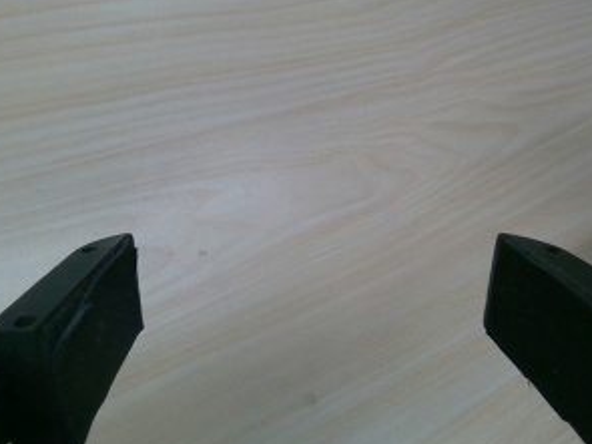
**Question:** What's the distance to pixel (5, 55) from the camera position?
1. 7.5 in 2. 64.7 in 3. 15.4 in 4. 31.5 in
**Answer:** 1

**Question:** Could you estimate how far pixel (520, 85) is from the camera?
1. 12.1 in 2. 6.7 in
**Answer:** 1

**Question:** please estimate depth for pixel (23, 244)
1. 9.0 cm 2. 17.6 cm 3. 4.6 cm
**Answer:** 2

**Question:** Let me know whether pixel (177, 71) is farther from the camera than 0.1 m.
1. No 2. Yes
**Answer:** 2

